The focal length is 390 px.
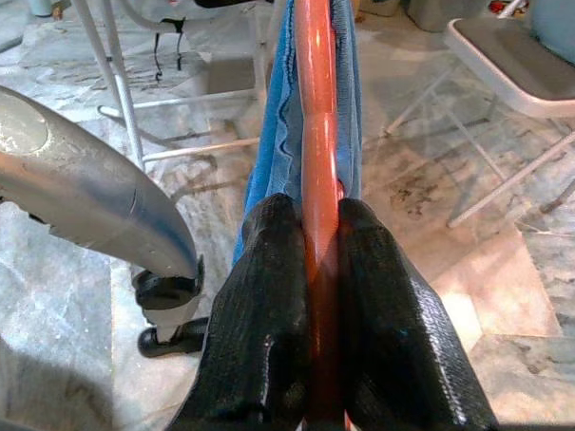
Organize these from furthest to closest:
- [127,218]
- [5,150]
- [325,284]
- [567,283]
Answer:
[567,283] > [127,218] > [5,150] > [325,284]

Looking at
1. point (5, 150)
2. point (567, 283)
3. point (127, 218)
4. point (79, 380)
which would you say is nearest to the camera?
point (5, 150)

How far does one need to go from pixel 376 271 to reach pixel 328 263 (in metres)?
0.012

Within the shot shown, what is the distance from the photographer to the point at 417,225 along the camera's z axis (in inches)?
41.71

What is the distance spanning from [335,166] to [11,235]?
110.3 cm

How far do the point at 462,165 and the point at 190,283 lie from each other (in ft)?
3.304

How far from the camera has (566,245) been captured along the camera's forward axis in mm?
1059

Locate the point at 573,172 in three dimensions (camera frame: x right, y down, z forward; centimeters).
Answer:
(91.9, -13.9, 123.8)

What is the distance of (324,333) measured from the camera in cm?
6.6

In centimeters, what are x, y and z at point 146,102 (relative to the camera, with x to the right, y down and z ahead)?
(-46.6, -37.6, 126.7)

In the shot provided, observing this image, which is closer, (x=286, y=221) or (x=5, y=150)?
(x=286, y=221)

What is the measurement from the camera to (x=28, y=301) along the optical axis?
852 mm

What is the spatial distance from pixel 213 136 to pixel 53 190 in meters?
0.918

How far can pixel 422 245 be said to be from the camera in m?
1.021

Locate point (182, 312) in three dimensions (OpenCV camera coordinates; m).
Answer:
(-0.161, 0.149, 0.592)

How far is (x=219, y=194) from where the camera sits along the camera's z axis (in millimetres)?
1069

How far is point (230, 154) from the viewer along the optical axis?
116.3 centimetres

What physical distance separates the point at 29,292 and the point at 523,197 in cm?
133.4

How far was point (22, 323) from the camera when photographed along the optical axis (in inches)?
32.41

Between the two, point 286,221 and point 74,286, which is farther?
point 74,286

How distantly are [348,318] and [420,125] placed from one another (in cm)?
137.4

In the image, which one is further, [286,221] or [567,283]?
[567,283]

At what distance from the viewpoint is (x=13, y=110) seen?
0.962 ft
